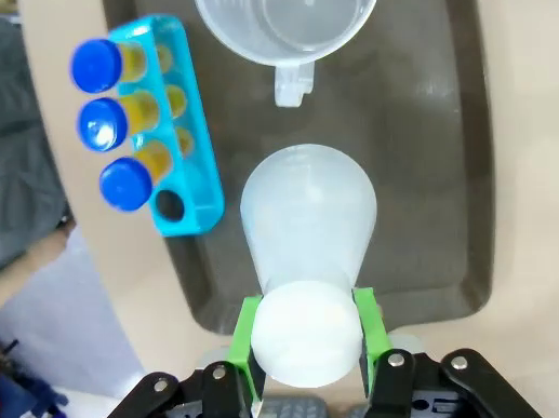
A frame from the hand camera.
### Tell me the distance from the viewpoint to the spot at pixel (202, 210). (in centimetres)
That's 30.8 cm.

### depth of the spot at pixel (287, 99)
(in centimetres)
Roughly 21.6 cm from the viewpoint.

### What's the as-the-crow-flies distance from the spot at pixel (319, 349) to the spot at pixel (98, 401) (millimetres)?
It comes to 2602 mm.

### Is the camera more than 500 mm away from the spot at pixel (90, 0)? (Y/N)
N

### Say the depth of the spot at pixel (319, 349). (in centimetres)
It's 12.2 cm away.

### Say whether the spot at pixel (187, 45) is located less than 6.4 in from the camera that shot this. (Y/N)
N

